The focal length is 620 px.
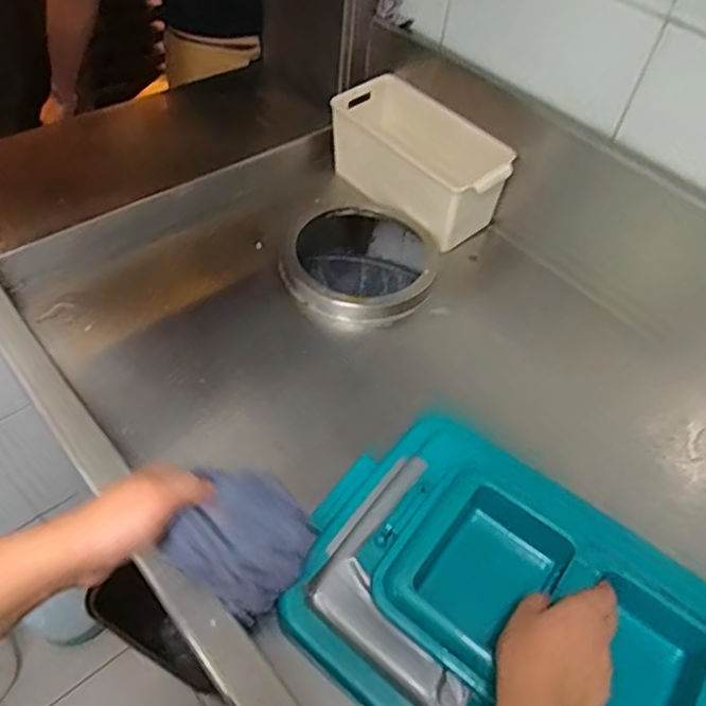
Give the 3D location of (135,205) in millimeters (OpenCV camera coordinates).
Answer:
(-300, -204, 854)

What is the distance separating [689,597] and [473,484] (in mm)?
212

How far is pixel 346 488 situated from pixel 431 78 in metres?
0.76

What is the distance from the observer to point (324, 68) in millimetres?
1149

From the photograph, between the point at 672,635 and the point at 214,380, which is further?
the point at 214,380

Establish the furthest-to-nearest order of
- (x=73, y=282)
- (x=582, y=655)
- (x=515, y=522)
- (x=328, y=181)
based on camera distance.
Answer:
(x=328, y=181) → (x=73, y=282) → (x=515, y=522) → (x=582, y=655)

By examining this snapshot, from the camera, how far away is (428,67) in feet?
3.48

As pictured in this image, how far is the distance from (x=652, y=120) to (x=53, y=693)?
151.5 centimetres

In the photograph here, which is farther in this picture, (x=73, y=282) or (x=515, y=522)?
(x=73, y=282)

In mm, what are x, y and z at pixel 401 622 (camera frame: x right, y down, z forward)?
(42, 234, 536)

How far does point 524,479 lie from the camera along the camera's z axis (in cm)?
63.6

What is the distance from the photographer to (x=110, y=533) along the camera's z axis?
41.7 centimetres

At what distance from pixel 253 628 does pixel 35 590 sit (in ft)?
0.73

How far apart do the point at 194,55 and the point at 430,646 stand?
3.529 ft

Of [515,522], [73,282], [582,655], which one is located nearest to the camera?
[582,655]

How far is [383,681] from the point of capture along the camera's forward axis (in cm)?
52.8

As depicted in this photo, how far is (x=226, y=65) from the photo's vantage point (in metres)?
1.16

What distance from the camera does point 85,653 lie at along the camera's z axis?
1.34m

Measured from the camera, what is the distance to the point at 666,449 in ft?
2.42

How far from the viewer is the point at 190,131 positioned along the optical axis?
1076 mm

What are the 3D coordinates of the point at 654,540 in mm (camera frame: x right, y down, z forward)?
(335, 208, 688)

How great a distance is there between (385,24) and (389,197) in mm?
260

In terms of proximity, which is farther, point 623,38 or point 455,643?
point 623,38
